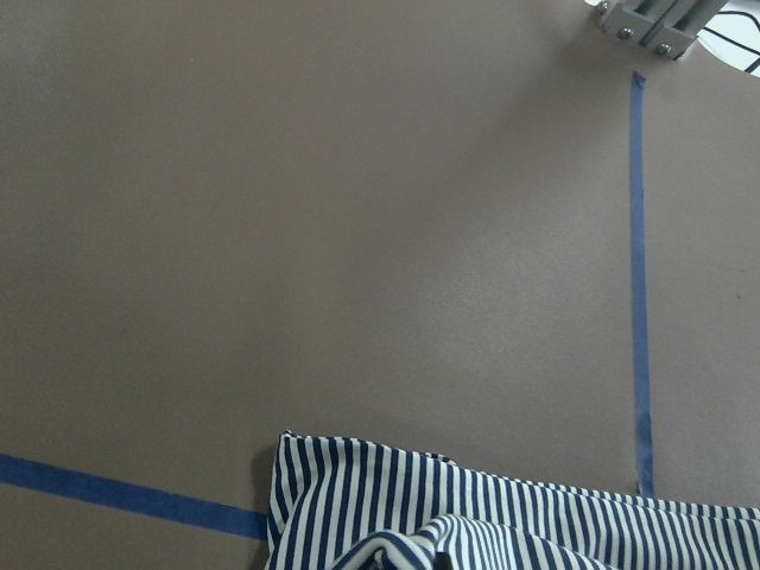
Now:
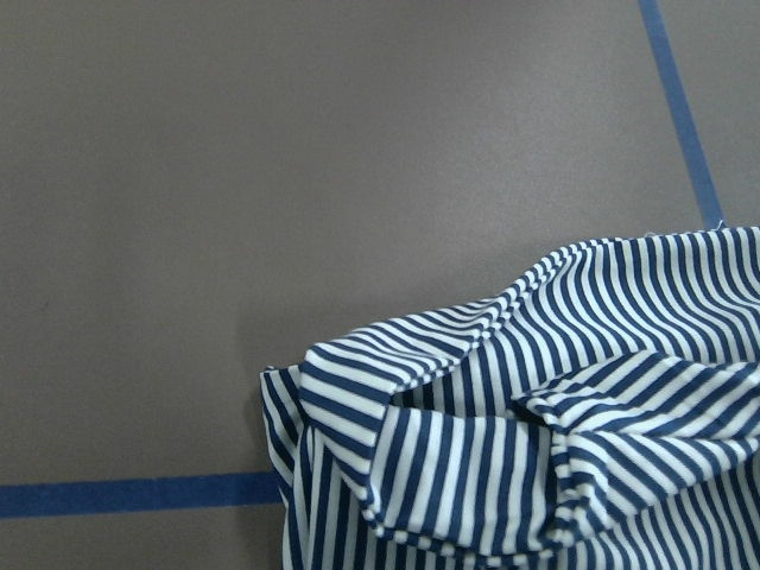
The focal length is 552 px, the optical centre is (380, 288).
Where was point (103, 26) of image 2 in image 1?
[225, 119]
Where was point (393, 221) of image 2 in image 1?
[404, 339]
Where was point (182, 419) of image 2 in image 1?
[204, 451]
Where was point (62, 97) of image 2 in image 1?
[179, 166]
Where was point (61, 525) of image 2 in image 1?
[88, 510]
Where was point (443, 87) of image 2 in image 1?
[469, 244]
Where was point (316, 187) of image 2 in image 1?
[354, 295]
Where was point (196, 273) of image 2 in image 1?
[245, 338]
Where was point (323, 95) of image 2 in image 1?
[378, 224]
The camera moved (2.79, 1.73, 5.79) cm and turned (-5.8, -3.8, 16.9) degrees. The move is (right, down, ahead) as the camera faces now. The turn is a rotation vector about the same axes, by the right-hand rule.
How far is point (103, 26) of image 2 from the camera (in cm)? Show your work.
Match in image 1: (225, 119)
Lens distortion: small
Without the rotation = (225, 119) rotated by (5.8, 3.8, -16.9) degrees = (208, 109)
Parallax in x = 208 - 103 = 105 px
Pixels from centre = 208 - 380 = -172 px
Depth = (focal length × move right - pixels from centre × move ahead) / parallax = (552 × 2.79 - (-172) × 5.79) / 105 = (1540.08 - (-995.88)) / 105 = 2535.96 / 105 = 24.2 cm
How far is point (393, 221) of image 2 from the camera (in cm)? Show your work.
Match in image 1: (404, 339)
Lens distortion: small
Without the rotation = (404, 339) rotated by (5.8, 3.8, -16.9) degrees = (446, 269)
Parallax in x = 446 - 393 = 53 px
Pixels from centre = 446 - 380 = 66 px
Depth = (focal length × move right - pixels from centre × move ahead) / parallax = (552 × 2.79 - 66 × 5.79) / 53 = (1540.08 - 382.14) / 53 = 1157.94 / 53 = 21.8 cm
